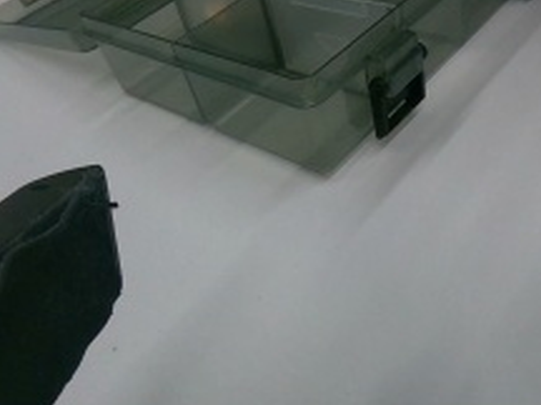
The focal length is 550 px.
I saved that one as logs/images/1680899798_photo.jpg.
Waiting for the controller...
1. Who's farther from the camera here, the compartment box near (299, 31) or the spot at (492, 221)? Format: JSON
{"result": "compartment box near (299, 31)"}
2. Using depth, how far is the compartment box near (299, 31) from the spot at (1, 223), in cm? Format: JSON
{"result_cm": 16.6}
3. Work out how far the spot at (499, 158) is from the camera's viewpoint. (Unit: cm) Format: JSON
{"result_cm": 18.1}
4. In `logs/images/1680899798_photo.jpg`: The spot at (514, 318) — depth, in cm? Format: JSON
{"result_cm": 13.9}
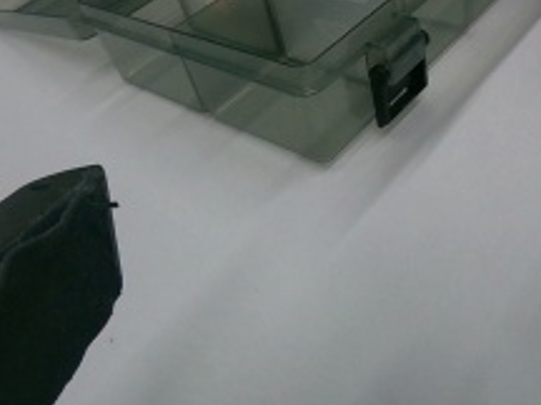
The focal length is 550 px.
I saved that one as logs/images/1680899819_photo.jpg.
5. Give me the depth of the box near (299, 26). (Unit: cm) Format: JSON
{"result_cm": 22.0}
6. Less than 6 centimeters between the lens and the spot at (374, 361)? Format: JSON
{"result": false}
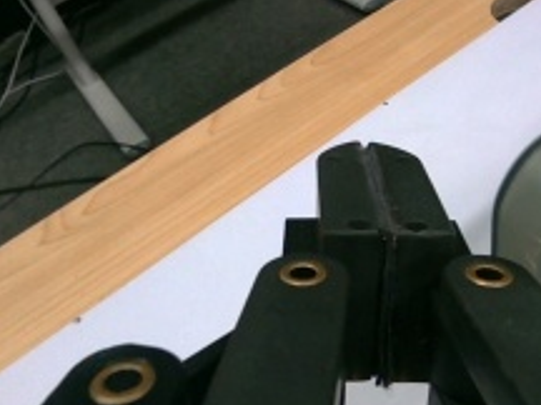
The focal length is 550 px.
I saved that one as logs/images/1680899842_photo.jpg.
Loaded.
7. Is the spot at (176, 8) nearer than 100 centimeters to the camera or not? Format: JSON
{"result": false}
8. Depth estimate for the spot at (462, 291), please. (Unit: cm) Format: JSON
{"result_cm": 7.3}
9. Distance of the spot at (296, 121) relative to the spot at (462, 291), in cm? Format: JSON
{"result_cm": 29.0}
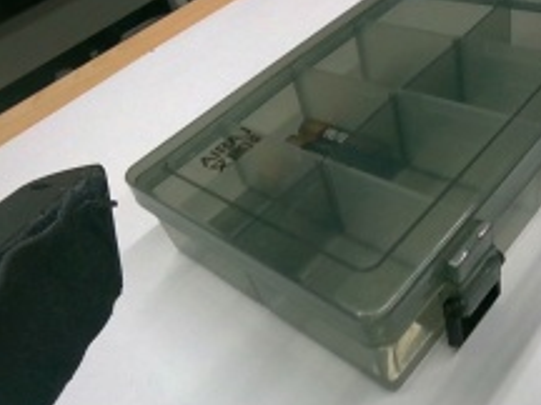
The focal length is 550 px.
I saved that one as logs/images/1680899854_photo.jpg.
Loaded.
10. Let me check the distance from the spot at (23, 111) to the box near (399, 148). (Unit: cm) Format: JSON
{"result_cm": 35.0}
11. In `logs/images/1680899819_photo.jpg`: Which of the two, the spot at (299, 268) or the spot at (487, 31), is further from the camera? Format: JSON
{"result": "spot at (487, 31)"}
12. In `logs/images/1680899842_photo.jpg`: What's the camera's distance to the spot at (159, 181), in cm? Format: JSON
{"result_cm": 34.8}
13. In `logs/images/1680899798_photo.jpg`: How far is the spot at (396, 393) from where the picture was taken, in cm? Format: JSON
{"result_cm": 13.3}
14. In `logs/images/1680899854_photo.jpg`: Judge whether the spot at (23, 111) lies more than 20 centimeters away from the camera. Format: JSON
{"result": true}
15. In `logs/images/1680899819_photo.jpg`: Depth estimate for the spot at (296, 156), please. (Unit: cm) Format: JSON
{"result_cm": 20.0}
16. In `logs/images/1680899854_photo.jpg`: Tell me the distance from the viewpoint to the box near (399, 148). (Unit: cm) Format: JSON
{"result_cm": 23.7}
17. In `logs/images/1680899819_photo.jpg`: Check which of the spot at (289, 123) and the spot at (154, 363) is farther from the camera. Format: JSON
{"result": "spot at (289, 123)"}
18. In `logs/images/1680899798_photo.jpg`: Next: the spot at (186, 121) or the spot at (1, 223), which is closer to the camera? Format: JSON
{"result": "spot at (1, 223)"}
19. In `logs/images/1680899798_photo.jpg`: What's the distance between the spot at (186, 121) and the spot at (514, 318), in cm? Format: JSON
{"result_cm": 15.7}
